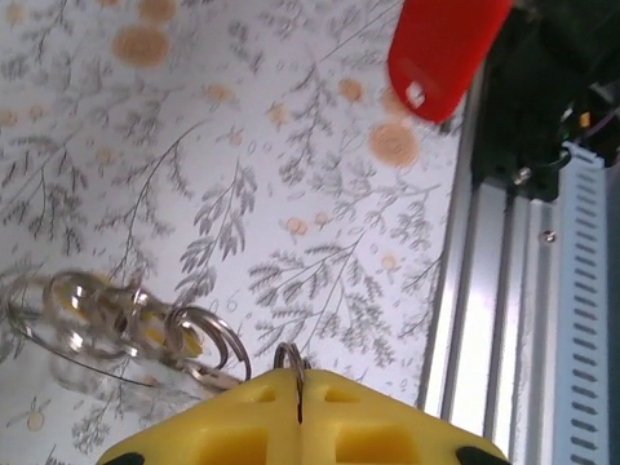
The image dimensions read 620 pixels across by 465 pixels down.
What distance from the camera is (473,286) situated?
357mm

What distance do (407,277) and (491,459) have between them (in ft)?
0.94

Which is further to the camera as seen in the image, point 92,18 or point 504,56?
point 504,56

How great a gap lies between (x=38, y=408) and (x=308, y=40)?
32.0cm

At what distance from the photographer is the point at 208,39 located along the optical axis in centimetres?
37.9

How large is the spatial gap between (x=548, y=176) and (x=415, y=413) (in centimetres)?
37.7

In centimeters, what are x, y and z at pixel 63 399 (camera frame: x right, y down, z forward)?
(-13.2, 8.9, 26.6)

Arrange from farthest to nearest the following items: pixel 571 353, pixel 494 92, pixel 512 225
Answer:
pixel 494 92 > pixel 512 225 > pixel 571 353

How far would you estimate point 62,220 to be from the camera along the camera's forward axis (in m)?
0.30

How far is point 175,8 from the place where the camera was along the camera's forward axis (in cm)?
38.2

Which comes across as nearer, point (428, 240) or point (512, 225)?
point (428, 240)

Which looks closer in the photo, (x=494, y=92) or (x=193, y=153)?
(x=193, y=153)

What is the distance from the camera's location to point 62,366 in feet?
0.89

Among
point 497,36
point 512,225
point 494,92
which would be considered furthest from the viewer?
point 497,36

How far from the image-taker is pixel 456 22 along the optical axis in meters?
0.10

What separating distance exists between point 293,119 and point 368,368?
18.3 cm

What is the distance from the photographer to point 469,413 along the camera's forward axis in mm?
322

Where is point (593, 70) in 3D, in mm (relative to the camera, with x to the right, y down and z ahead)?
(195, -112, 347)

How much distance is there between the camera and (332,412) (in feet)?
0.25

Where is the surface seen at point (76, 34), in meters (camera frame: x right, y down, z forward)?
(-0.170, -0.144, 0.351)

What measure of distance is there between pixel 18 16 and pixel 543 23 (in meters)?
0.38

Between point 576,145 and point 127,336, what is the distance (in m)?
0.39

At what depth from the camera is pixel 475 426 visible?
0.32 meters
